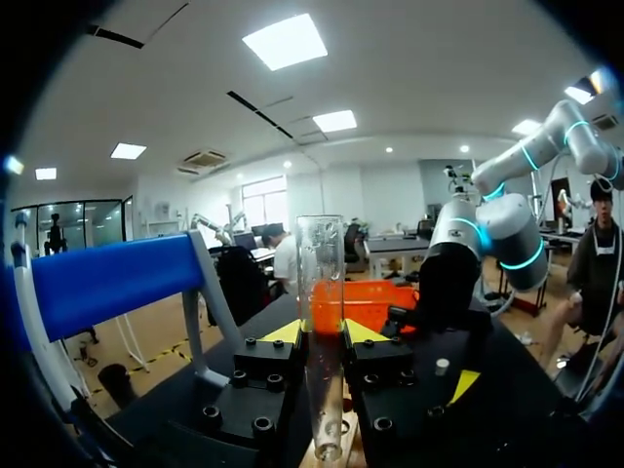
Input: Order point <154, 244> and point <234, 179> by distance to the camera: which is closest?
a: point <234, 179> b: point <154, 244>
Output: b: point <154, 244>
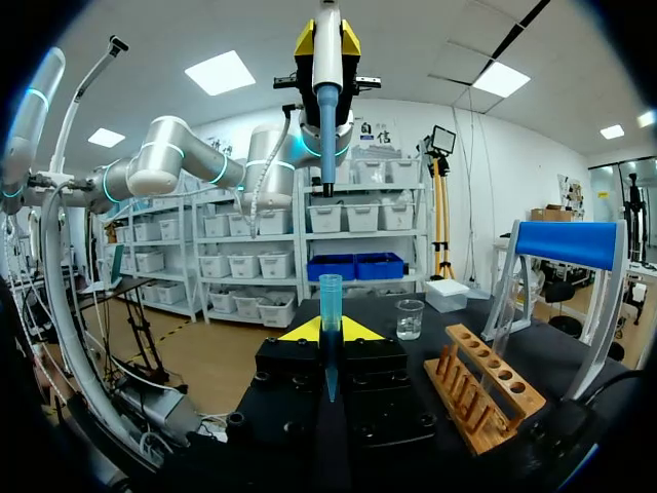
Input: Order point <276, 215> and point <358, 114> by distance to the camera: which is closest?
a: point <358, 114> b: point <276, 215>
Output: b: point <276, 215>
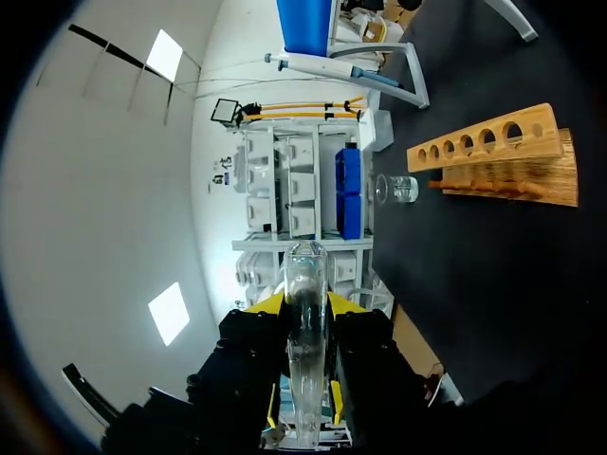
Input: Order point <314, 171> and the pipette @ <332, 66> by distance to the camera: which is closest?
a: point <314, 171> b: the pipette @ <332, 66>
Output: b: the pipette @ <332, 66>
